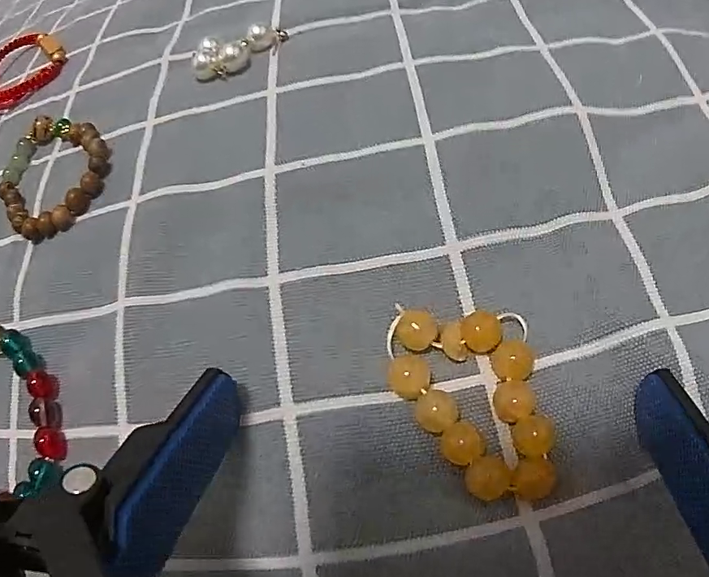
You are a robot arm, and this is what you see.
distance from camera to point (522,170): 14 centimeters
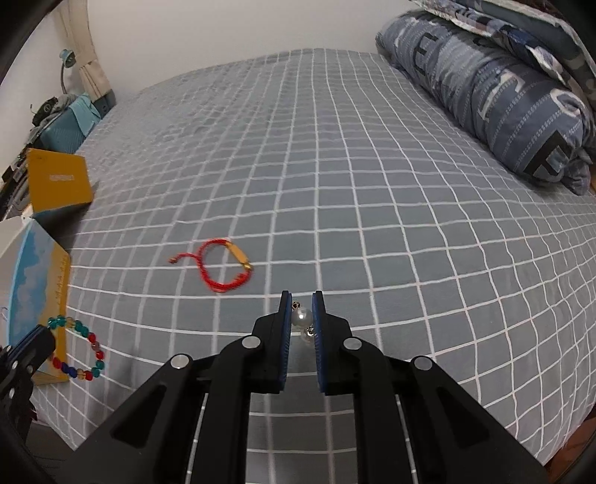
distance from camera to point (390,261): 23 centimeters
